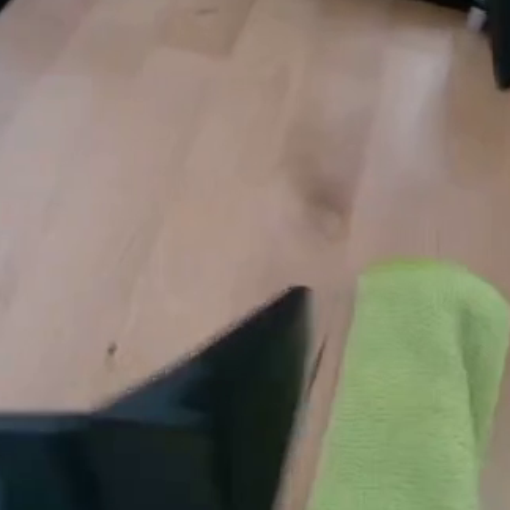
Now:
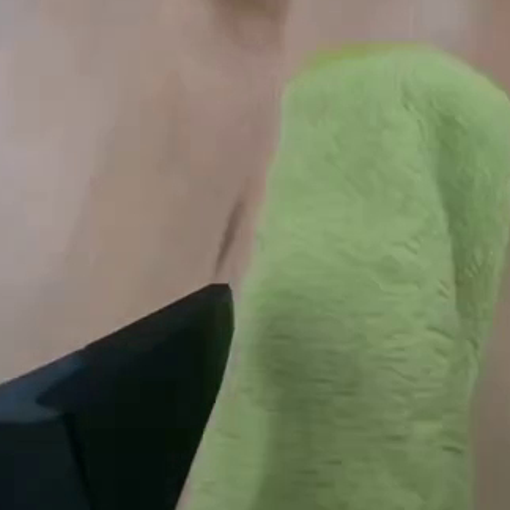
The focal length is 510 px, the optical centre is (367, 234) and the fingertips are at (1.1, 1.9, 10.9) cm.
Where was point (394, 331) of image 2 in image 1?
[438, 444]
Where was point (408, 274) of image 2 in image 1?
[446, 412]
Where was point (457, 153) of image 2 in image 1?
[476, 336]
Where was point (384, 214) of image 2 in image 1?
[430, 373]
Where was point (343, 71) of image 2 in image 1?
[403, 277]
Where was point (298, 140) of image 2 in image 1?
[378, 318]
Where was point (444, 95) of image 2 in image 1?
[465, 298]
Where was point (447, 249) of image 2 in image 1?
[467, 395]
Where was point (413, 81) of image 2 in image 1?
[451, 289]
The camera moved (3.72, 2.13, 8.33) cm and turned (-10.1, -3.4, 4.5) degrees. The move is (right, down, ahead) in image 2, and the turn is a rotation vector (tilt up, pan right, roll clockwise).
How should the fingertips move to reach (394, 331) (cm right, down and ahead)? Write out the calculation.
Same point in image 1: (438, 444)
Lens distortion: small
Corrected for the turn = (438, 444) rotated by (10.1, 3.4, -4.5) degrees = (477, 340)
Disparity in x = 477 - 394 = 83 px
Pixels from centre = 477 - 367 = 110 px
Depth = (focal length * move right - pixels from centre * move ahead) / disparity = (510 * 3.72 - 110 * 8.33) / 83 = (1897.2 - 916.3) / 83 = 980.9 / 83 = 11.8 cm
Right of the camera = (x - centre x) * depth / focal length = (394 - 367) * 11.8 / 510 = 0.6 cm
Down from the camera = (y - centre y) * depth / focal length = (331 - 234) * 11.8 / 510 = 2.2 cm
From the fingertips = (right, down, depth) - fingertips = (0.6, 2.2, 11.8) - (1.1, 1.9, 10.9) = (-0.5, 0.3, 0.9) cm
Between the fingers? maybe
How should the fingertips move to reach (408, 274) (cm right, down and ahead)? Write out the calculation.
Same point in image 1: (446, 412)
Lens distortion: small
Corrected for the turn = (446, 412) rotated by (10.1, 3.4, -4.5) degrees = (483, 310)
Disparity in x = 483 - 408 = 75 px
Pixels from centre = 483 - 367 = 116 px
Depth = (focal length * move right - pixels from centre * move ahead) / disparity = (510 * 3.72 - 116 * 8.33) / 75 = (1897.2 - 966.28) / 75 = 930.92 / 75 = 12.4 cm
Right of the camera = (x - centre x) * depth / focal length = (408 - 367) * 12.4 / 510 = 1.0 cm
Down from the camera = (y - centre y) * depth / focal length = (274 - 234) * 12.4 / 510 = 1.0 cm
From the fingertips = (right, down, depth) - fingertips = (1.0, 1.0, 12.4) - (1.1, 1.9, 10.9) = (-0.1, -0.9, 1.5) cm
Between the fingers? no
